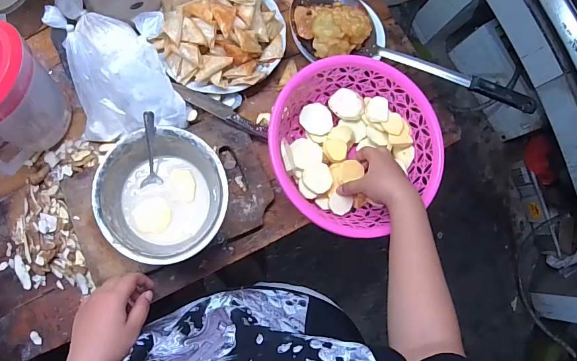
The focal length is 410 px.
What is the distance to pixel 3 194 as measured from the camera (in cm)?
55.7

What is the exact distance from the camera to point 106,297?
1.334 ft

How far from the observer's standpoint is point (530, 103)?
0.565 meters

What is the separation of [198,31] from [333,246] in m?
1.001

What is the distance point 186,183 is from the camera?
576mm

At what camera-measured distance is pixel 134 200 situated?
0.554 m

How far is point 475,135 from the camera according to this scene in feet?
5.165

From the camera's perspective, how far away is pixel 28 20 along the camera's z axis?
557 mm

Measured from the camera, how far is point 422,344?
388 mm

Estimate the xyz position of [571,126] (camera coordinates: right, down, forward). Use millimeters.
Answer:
(917, -178, 1076)

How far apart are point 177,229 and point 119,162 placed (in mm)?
126

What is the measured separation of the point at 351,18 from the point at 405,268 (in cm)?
39.1

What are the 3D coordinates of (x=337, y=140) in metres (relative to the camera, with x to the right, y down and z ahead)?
(0.078, -0.063, 0.634)

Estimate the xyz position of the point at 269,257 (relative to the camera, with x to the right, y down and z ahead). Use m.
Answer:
(-0.065, 0.261, 1.371)

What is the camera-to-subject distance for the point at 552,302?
4.939ft
